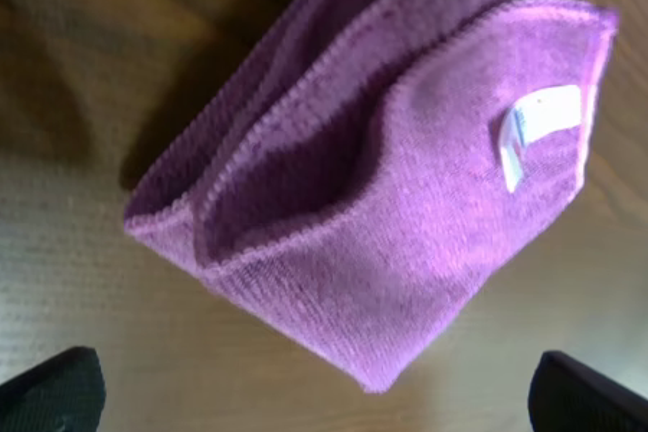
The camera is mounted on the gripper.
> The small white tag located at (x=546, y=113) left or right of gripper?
right
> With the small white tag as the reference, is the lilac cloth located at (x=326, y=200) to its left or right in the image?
left
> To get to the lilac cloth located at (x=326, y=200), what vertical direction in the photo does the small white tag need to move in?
down
